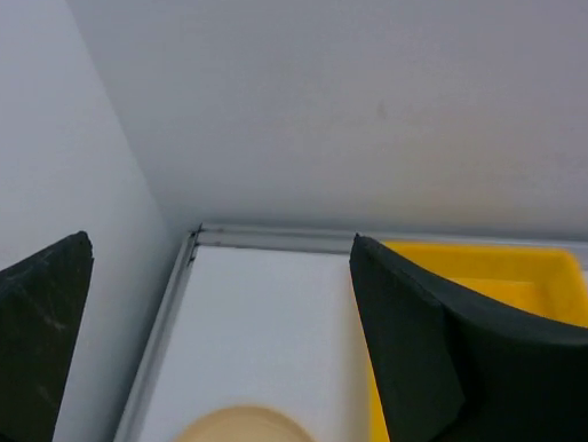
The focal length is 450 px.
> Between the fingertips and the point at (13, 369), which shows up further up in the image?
The fingertips are further up in the image.
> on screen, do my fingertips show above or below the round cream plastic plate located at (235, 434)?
The fingertips appear above the round cream plastic plate located at (235, 434) in the photo.
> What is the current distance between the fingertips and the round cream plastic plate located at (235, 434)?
The gap is 44.5 centimeters.
